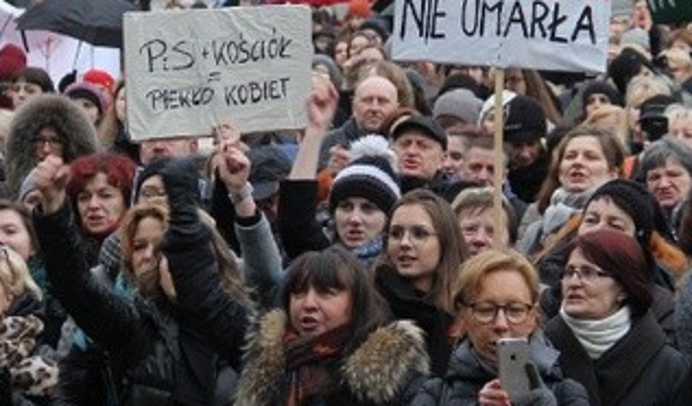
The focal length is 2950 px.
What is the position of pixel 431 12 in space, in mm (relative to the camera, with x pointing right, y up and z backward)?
(329, 738, -11409)

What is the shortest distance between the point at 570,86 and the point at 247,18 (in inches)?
360

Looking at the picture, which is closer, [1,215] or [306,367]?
[306,367]

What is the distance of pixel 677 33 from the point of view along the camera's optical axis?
20.7 metres

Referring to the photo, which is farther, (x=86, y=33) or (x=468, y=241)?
(x=86, y=33)

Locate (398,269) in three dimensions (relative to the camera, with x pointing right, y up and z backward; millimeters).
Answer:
(148, -188, -8317)

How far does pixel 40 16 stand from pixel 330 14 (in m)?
10.9

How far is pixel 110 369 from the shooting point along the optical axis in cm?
860

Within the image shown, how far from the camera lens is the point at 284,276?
308 inches

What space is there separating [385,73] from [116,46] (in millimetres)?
5269

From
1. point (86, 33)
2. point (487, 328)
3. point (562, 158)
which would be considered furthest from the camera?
point (86, 33)

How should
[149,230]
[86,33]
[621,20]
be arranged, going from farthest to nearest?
[621,20] > [86,33] > [149,230]

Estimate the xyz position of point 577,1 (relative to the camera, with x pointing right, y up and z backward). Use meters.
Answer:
(0.89, 0.78, -11.36)

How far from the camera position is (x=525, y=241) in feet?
33.7

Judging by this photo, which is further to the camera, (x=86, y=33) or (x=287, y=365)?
(x=86, y=33)

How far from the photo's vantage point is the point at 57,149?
11090mm

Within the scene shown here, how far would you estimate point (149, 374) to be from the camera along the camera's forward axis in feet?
27.4

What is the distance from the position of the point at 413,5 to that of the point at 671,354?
390 centimetres

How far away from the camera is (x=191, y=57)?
9505mm

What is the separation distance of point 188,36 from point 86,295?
4.82 feet

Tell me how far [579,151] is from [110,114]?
365 cm

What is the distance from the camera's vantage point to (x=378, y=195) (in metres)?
9.46

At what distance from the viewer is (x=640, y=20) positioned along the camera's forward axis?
24.5 meters
